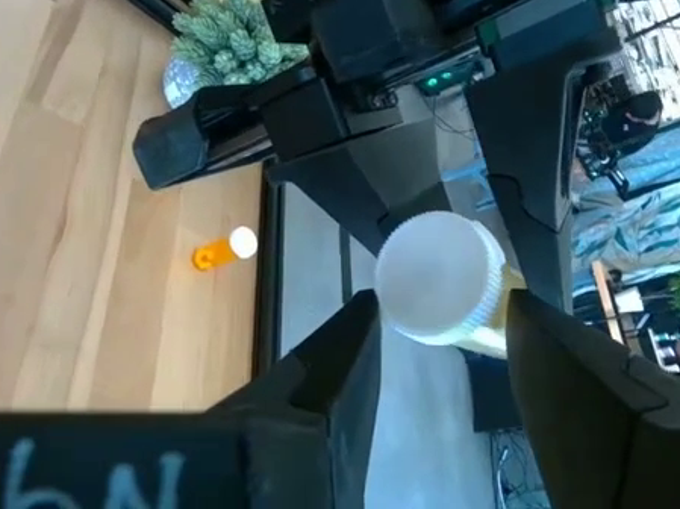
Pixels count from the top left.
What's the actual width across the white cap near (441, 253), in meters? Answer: Roughly 0.027 meters.
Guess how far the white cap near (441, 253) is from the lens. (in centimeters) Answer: 10.3 centimeters or so.
